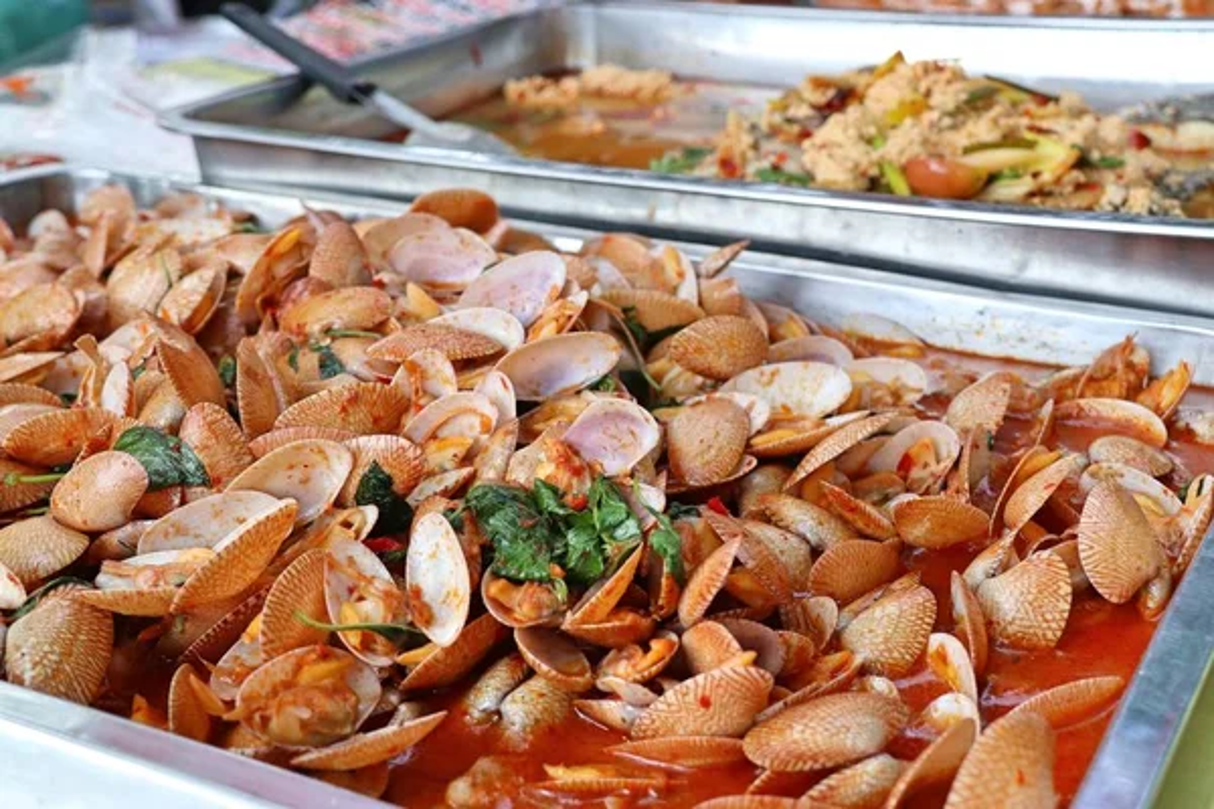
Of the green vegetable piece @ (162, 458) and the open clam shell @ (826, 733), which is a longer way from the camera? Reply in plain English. Out of the green vegetable piece @ (162, 458) and the open clam shell @ (826, 733), the one further from the camera is the green vegetable piece.
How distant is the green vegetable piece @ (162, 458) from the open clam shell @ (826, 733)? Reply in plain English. The vector from the open clam shell @ (826, 733) to the green vegetable piece @ (162, 458) has a length of 9.6 in.
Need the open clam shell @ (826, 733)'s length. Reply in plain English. The span of the open clam shell @ (826, 733) along its longest direction is 1.9 in.
